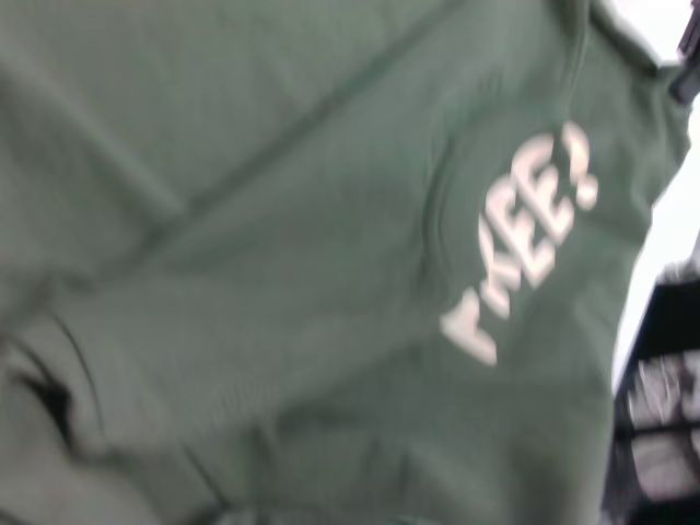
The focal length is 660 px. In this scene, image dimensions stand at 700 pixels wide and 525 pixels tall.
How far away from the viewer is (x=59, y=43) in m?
0.240

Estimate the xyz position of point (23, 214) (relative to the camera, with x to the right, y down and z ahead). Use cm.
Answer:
(-10.3, -1.7, 21.8)

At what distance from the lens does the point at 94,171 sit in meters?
0.232

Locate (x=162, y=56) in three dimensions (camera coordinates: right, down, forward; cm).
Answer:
(-7.0, -8.2, 26.2)

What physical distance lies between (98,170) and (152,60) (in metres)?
0.054

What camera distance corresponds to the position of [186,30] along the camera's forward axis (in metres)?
0.272

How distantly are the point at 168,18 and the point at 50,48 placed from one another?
0.052 meters

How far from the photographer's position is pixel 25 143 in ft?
0.736

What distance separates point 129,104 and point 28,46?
0.122 feet

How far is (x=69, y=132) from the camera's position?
23.1 centimetres

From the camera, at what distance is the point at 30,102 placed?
0.746 ft

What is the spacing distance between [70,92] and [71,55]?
0.049 ft

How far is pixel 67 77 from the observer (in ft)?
0.779

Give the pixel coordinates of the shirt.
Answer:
(273, 275)

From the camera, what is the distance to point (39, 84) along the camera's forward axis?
0.230 m
